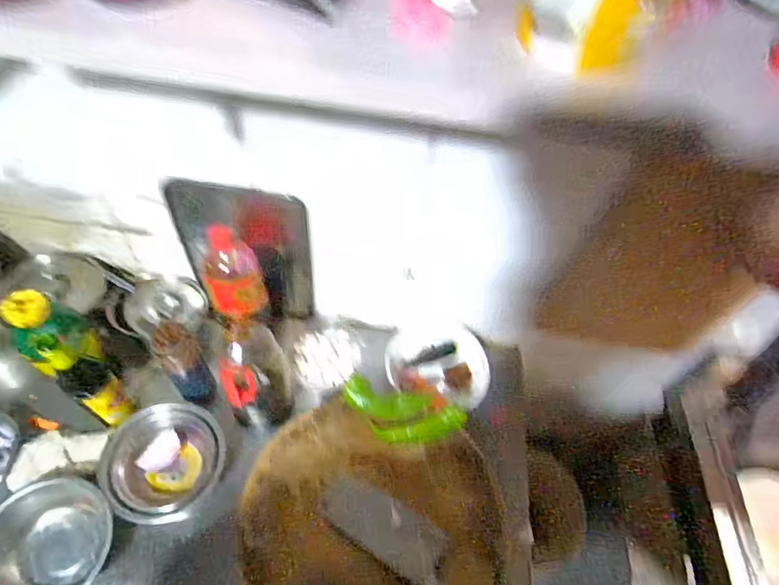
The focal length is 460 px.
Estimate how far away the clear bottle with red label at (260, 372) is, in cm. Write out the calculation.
Opposite edges: (250, 319), (250, 425)
Actual span ≈ 16.2 cm
Span in pixels = 425 - 319 = 106 px
Depth = focal length × actual span / span in pixels = 460 × 16.2 / 106 = 70.3 cm
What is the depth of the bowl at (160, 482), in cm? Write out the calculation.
Opposite edges: (98, 462), (225, 462)
Actual span ≈ 20.6 cm
Span in pixels = 225 - 98 = 127 px
Depth = focal length × actual span / span in pixels = 460 × 20.6 / 127 = 74.6 cm
